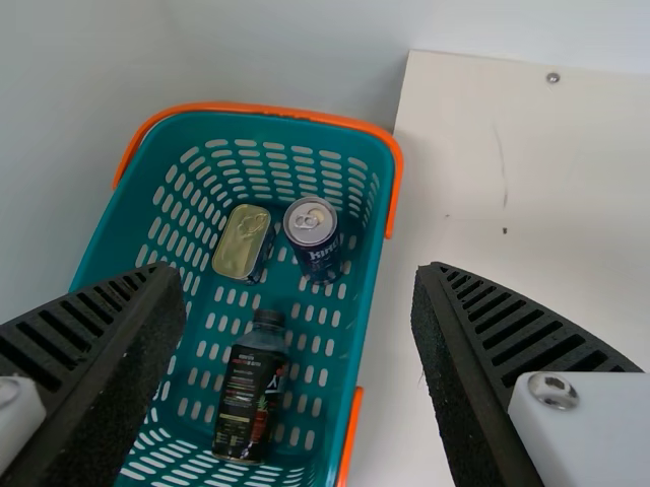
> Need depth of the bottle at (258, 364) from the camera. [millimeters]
435 millimeters
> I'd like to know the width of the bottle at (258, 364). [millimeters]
65 millimeters
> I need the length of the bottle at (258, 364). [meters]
0.160 meters
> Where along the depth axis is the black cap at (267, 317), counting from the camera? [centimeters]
46.8 centimeters
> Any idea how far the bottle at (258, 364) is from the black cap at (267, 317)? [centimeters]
5.7 centimeters
